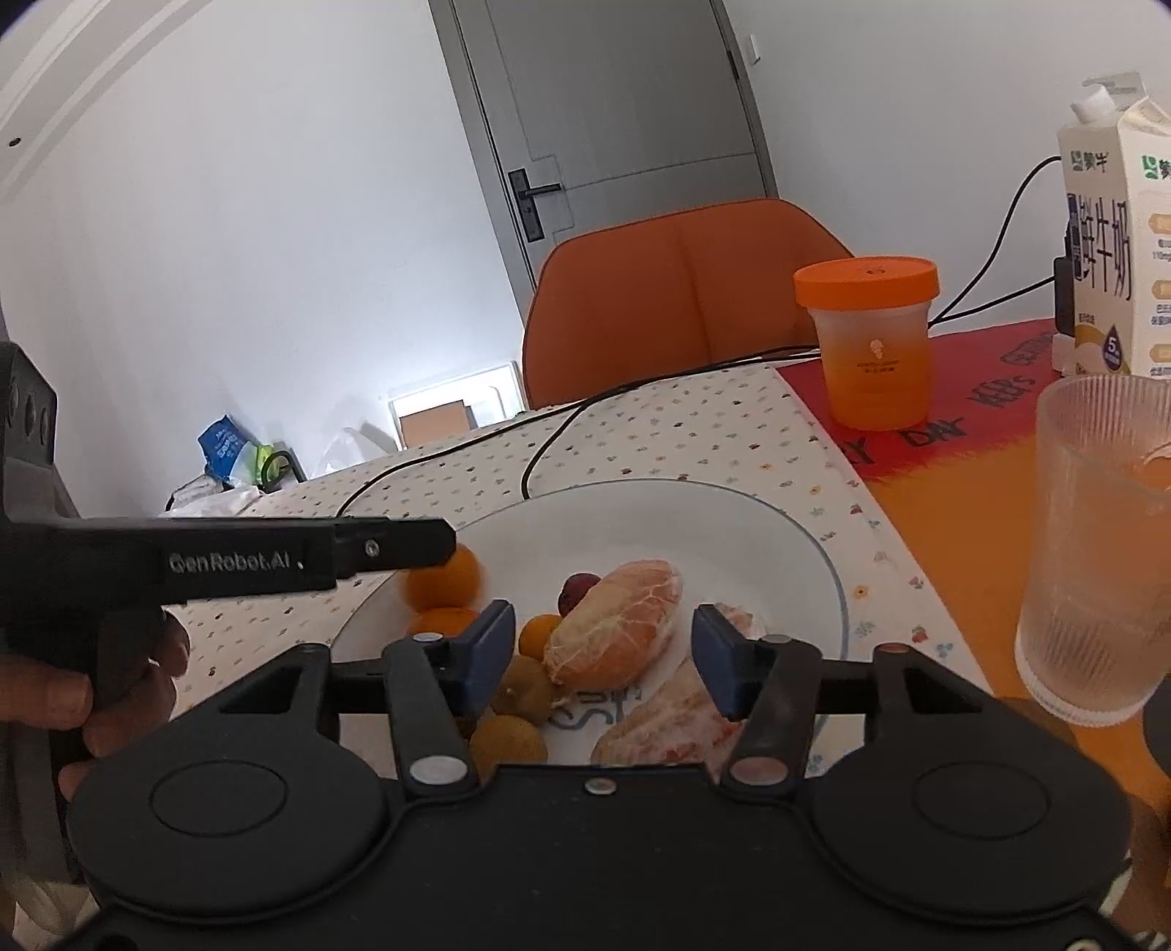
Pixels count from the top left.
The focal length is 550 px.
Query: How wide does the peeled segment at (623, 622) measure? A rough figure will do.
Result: 4 centimeters
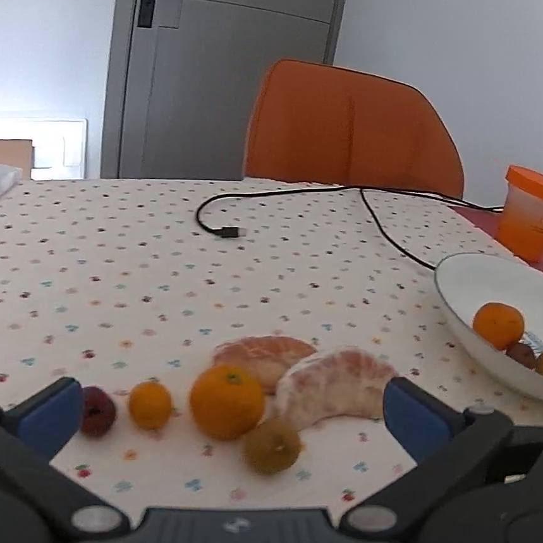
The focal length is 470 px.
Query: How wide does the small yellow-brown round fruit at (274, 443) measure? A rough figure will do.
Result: 3 centimeters
